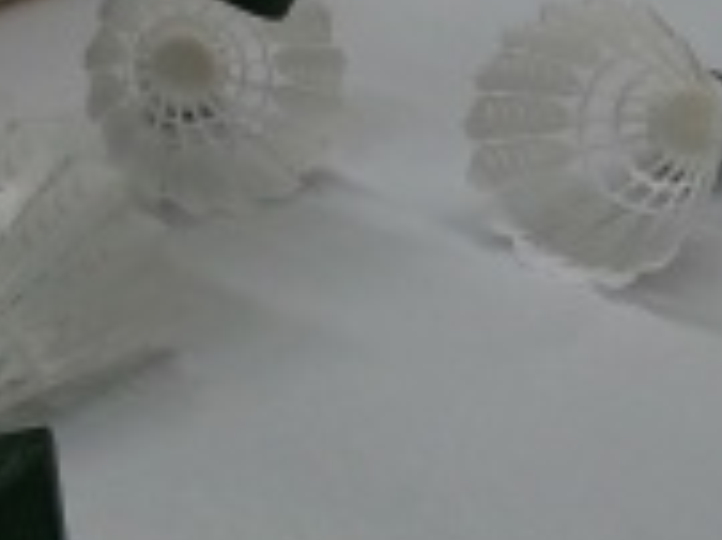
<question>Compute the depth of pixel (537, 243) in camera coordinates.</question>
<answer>The picture puts pixel (537, 243) at a depth of 27.6cm.</answer>
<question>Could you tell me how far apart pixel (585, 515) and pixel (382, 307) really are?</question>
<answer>The distance separating pixel (585, 515) and pixel (382, 307) is roughly 7.8cm.</answer>
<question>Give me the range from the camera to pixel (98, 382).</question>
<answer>From the viewpoint of this photo, pixel (98, 382) is 24.4cm away.</answer>
